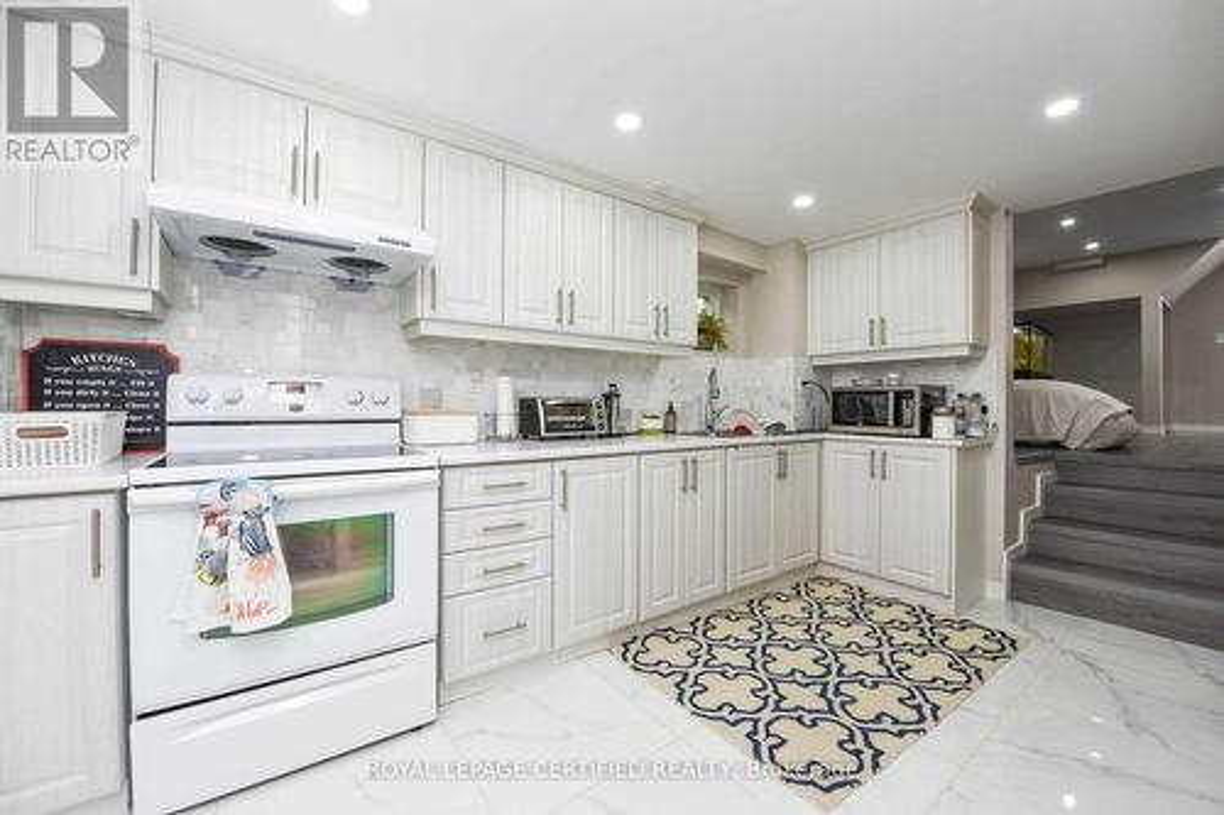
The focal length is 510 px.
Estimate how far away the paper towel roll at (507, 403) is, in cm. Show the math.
Edges: (504, 375), (507, 439)
True span: about 33.1 cm
Span in the image = sqrt((507 - 504)^2 + (439 - 375)^2) = 64 px
Depth = focal length * true span / span in the image = 510 * 33.1 / 64 = 263.8 cm
